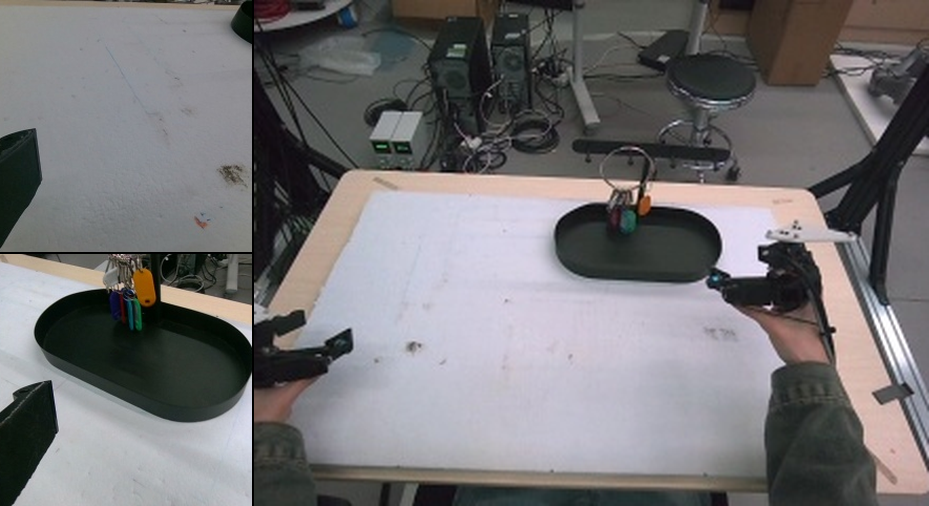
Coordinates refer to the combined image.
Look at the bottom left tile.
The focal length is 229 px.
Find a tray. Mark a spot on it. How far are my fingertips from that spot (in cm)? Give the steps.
Where the fingertips would meet: at (157, 393), depth: about 11.2 cm
Tray: at (190, 411), depth: about 22.9 cm
Forward = object depth - fingertip depth = 22.9 - 11.2 = 11.7 cm
Right of the fingertips: about 4.2 cm
Down from the fingertips: about 2.6 cm
Straight-line distance = sqrt(forward^2 + right^2 + down^2) = sqrt(11.7^2 + 4.2^2 + 2.6^2) = 12.7 cm
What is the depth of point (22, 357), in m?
0.324
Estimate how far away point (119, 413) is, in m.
0.258
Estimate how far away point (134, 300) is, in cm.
30.3
